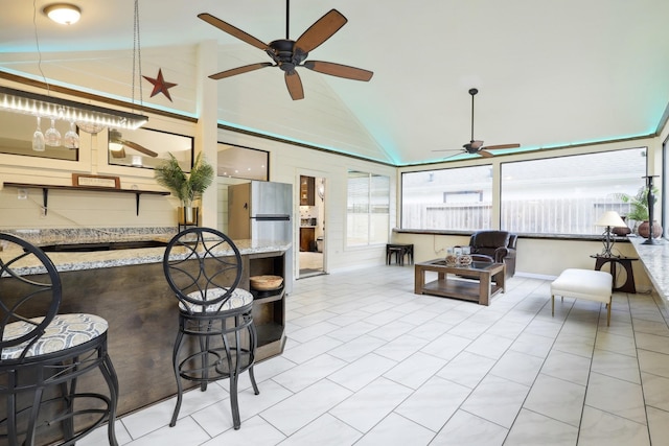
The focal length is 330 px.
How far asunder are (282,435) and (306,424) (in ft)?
0.51

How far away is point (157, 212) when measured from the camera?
431 centimetres

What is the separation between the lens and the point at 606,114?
208 inches

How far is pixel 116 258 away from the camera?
6.13 ft

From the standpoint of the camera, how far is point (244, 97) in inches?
211

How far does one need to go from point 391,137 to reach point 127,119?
5624 mm

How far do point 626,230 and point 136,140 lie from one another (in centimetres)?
750

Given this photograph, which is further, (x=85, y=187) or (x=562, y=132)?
(x=562, y=132)

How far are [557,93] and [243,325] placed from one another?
5.67 m

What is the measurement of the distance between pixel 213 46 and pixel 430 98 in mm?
3617

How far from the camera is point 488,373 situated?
2.54m

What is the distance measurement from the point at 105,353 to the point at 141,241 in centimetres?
254

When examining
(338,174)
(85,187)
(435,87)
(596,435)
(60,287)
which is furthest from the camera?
(338,174)

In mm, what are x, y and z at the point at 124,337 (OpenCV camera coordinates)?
(-1244, 682, 1964)

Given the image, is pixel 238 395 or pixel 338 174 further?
pixel 338 174

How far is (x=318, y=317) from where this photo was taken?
13.0ft

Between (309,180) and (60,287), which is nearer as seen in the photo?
(60,287)

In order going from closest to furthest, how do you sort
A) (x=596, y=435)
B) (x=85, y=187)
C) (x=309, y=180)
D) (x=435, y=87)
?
(x=596, y=435)
(x=85, y=187)
(x=435, y=87)
(x=309, y=180)

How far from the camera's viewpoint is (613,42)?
4039mm

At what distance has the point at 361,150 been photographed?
7.55m

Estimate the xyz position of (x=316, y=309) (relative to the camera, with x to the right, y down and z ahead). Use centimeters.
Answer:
(-24, 112, 427)

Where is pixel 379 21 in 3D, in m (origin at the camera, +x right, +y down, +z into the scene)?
(0.62, -2.73, 4.48)

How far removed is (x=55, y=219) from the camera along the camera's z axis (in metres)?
3.58
